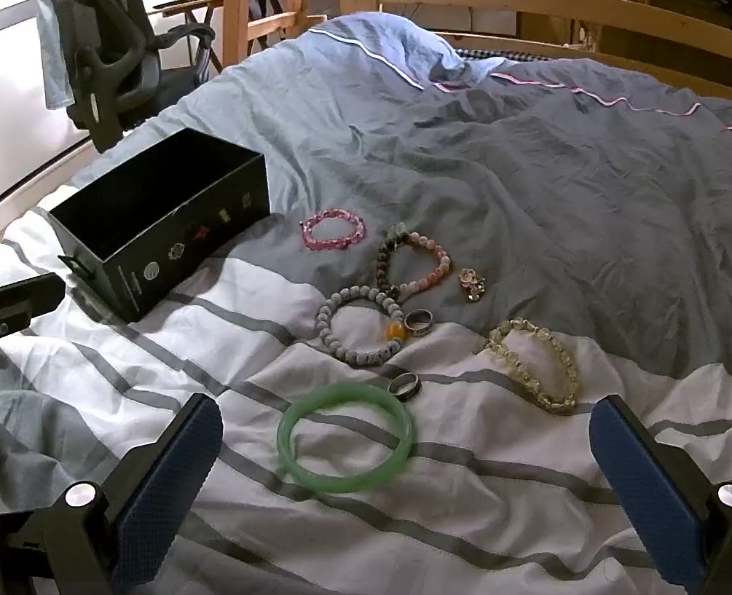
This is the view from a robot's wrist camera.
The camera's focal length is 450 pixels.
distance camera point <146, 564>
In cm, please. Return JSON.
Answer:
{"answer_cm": 6.8}
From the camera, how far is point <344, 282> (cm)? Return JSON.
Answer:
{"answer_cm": 33.3}
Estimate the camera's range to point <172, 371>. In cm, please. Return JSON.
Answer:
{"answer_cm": 27.4}
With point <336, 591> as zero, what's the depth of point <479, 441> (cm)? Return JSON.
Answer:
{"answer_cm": 5.5}
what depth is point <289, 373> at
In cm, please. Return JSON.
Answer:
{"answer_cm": 27.4}
